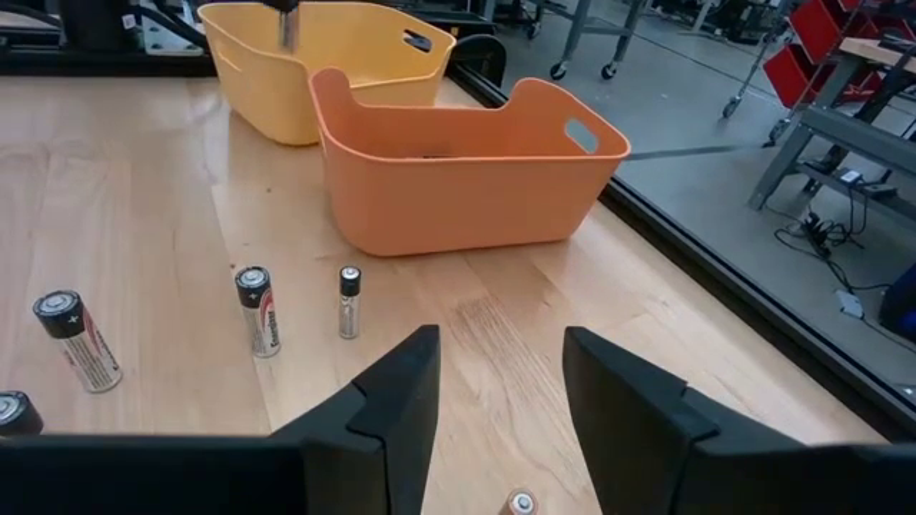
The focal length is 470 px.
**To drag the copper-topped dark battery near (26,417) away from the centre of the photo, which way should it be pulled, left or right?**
Left.

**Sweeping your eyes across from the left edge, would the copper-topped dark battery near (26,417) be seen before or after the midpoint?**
Before.

